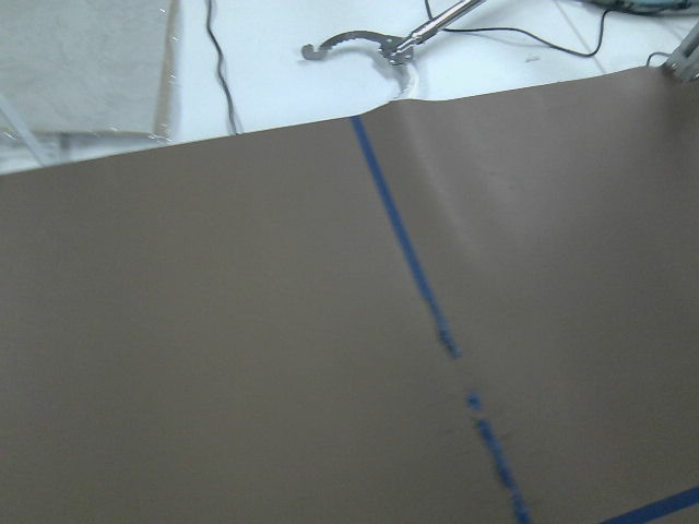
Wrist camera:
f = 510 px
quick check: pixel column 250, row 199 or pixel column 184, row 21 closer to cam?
pixel column 250, row 199
